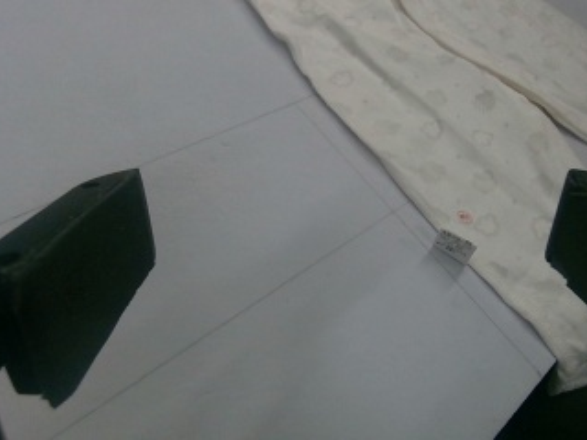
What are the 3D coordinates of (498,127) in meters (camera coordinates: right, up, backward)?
(0.137, 0.062, -0.256)

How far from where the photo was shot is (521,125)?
256 millimetres

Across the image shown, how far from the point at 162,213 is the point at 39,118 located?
0.09m

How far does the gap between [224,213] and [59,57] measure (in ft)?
0.46

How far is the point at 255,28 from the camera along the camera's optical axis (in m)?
0.28

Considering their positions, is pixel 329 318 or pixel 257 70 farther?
pixel 257 70

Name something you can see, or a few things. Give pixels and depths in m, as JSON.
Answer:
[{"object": "small label", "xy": [454, 246], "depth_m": 0.195}]

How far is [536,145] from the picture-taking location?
0.814 ft

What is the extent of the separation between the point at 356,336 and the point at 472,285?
7.0cm

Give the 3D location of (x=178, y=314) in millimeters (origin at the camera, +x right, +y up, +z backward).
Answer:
(-48, -40, -174)

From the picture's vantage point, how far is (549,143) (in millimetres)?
250

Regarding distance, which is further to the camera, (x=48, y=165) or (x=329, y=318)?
(x=48, y=165)

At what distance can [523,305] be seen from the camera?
19.4 centimetres

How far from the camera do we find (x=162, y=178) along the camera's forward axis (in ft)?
0.68

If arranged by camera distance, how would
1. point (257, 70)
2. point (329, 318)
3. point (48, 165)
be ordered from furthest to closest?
point (257, 70), point (48, 165), point (329, 318)

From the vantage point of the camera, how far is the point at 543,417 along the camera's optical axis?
0.17m

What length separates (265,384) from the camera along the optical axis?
16.4 centimetres

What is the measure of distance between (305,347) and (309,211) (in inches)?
2.74
